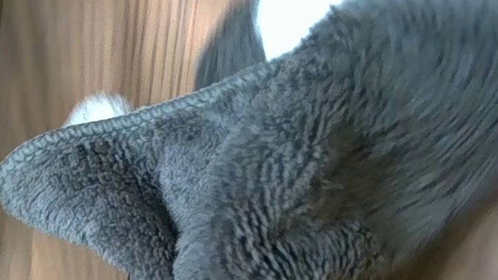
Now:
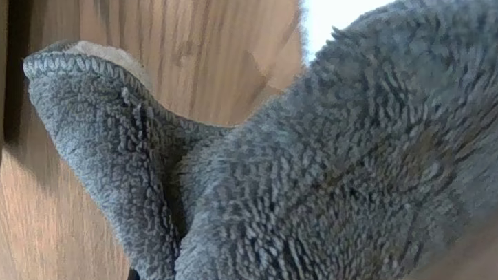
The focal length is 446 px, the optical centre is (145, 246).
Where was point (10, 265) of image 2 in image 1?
out of view
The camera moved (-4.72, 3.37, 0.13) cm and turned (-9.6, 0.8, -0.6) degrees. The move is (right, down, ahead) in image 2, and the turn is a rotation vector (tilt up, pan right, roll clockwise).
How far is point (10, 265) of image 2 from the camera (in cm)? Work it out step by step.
Match in image 1: out of view, so can't triangulate
Depth by eye ≈ 54.7 cm
